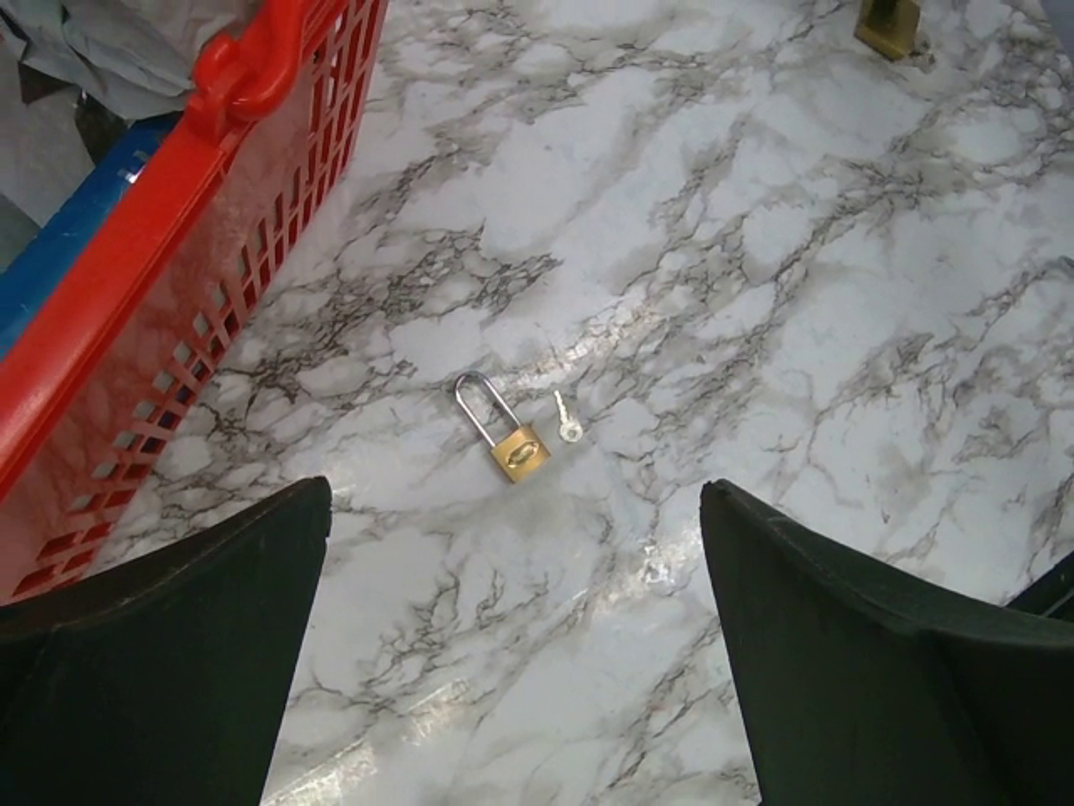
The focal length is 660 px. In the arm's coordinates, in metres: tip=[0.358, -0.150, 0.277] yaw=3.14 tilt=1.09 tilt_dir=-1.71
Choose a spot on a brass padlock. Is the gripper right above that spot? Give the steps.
Brass padlock: pixel (521, 454)
Going straight down, the gripper lands at: (421, 525)
Offset right in the image ≈ 0.059 m
Offset up in the image ≈ 0.043 m
Image right, in the arm's axes = (cos(yaw), sin(yaw)) = (cos(3.14), sin(3.14)) = (-1.000, 0.002)
Image up, in the arm's axes = (-sin(yaw), cos(yaw)) = (-0.002, -1.000)
Move = offset right · image right + offset up · image up = 0.059 · (-1.000, 0.002) + 0.043 · (-0.002, -1.000) = (-0.059, -0.043) m
Target = tip + move = (0.358, -0.150) + (-0.059, -0.043) = (0.299, -0.193) m
Length of the move = √((-0.059)² + (-0.043)²) = 0.073 m
Lined up (within 0.02 m)? 0.073 ≥ 0.02, so no
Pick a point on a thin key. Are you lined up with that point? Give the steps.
Thin key: pixel (568, 427)
Going straight down, the gripper lands at: (421, 525)
Offset right in the image ≈ 0.092 m
Offset up in the image ≈ 0.062 m
Image right, in the arm's axes = (cos(yaw), sin(yaw)) = (cos(3.14), sin(3.14)) = (-1.000, 0.002)
Image up, in the arm's axes = (-sin(yaw), cos(yaw)) = (-0.002, -1.000)
Move = offset right · image right + offset up · image up = 0.092 · (-1.000, 0.002) + 0.062 · (-0.002, -1.000) = (-0.092, -0.062) m
Target = tip + move = (0.358, -0.150) + (-0.092, -0.062) = (0.266, -0.212) m
Length of the move = √((-0.092)² + (-0.062)²) = 0.111 m
Lined up (within 0.02 m)? 0.111 ≥ 0.02, so no
